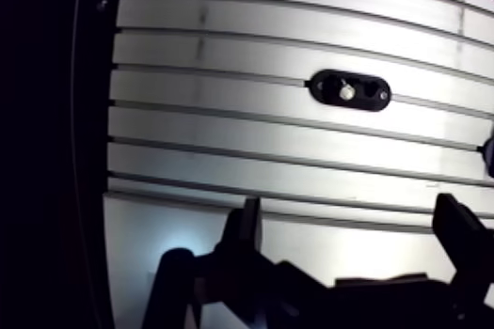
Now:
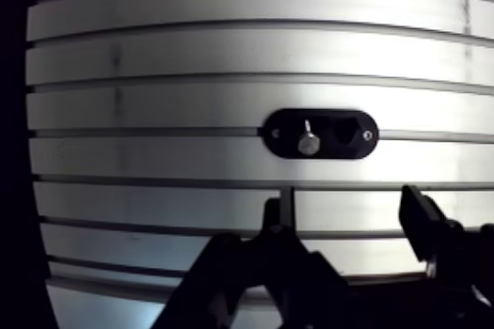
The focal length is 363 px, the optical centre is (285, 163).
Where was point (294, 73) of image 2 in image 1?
[336, 46]
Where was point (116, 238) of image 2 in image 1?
[178, 156]
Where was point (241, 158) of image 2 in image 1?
[291, 101]
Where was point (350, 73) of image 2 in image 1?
[375, 51]
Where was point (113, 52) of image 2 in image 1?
[201, 11]
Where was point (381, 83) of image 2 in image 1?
[395, 61]
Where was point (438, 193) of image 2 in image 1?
[430, 147]
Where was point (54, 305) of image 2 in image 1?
[105, 216]
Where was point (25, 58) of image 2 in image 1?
[118, 5]
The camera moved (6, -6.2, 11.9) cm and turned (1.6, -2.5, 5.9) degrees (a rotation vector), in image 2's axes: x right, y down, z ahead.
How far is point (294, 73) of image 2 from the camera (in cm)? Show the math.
In image 1: (336, 46)
Lens distortion: too large to triangulate
Depth: about 32.3 cm
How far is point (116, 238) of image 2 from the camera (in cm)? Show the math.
In image 1: (178, 156)
Lens distortion: too large to triangulate
Depth: about 35.0 cm
